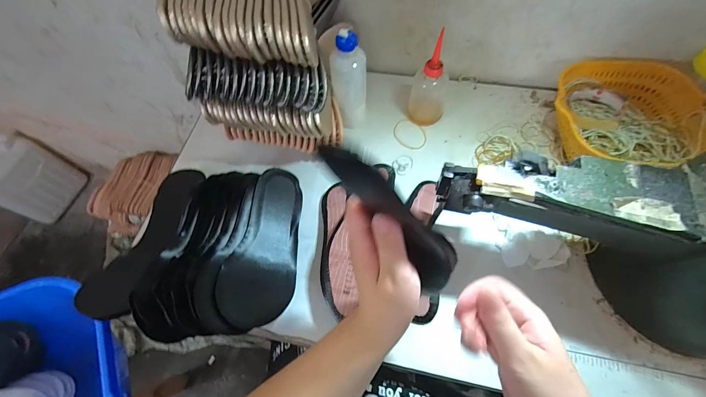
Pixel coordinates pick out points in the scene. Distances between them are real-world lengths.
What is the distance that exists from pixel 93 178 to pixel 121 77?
868mm

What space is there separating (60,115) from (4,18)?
427mm

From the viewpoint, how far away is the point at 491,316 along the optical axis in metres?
0.24

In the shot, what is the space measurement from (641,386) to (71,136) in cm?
176.1

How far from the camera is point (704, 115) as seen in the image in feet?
1.54

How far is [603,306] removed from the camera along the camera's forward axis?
1.448ft

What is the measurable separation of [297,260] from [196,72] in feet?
0.95

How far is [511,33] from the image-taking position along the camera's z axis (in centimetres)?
53.8

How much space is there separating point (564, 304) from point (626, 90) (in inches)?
15.03

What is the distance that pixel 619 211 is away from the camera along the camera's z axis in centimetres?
30.8

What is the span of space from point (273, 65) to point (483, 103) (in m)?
0.40

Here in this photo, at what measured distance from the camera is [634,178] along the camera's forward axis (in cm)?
32.1

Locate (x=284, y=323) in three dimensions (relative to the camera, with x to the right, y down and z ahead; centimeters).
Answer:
(-9.8, 17.8, 46.0)

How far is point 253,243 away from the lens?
0.48 metres

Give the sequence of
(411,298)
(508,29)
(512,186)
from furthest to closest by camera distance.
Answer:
(508,29), (512,186), (411,298)

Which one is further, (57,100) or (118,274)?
(57,100)

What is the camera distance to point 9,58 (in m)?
0.84

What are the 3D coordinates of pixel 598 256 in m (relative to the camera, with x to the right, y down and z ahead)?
(0.346, 0.083, 0.454)

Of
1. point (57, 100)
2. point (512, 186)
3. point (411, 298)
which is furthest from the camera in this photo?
point (57, 100)

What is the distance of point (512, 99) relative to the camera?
1.975 ft

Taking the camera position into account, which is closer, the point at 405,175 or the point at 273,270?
the point at 273,270

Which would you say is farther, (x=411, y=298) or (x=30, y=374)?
(x=30, y=374)

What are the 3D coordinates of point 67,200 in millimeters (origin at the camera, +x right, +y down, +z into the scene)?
(-1263, 7, 1420)
